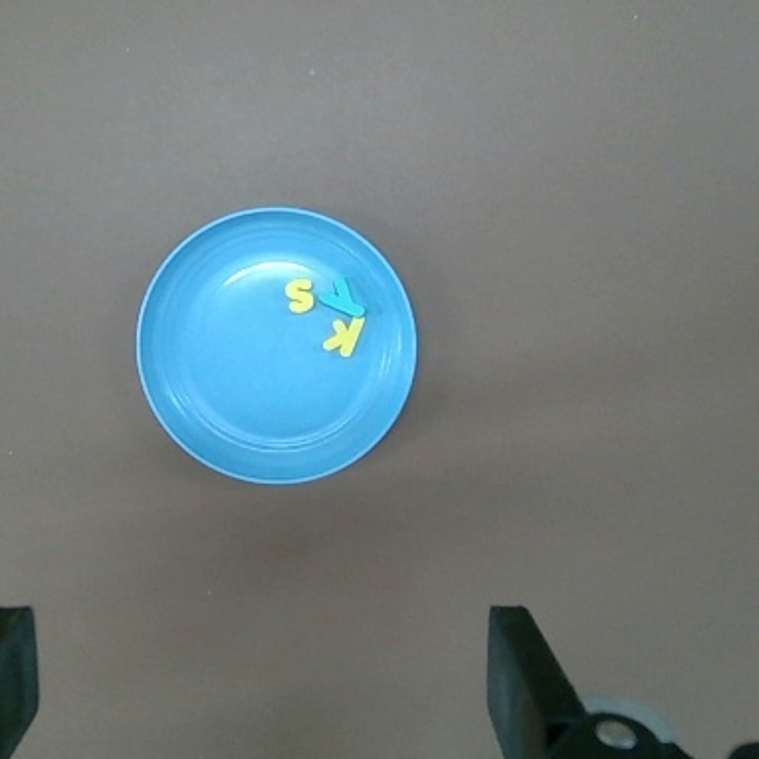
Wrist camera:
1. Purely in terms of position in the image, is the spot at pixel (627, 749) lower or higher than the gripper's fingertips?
lower
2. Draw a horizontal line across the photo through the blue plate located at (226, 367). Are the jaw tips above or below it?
below
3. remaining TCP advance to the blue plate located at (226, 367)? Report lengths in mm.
398 millimetres
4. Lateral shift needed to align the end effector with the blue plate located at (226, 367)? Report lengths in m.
left: 0.053 metres
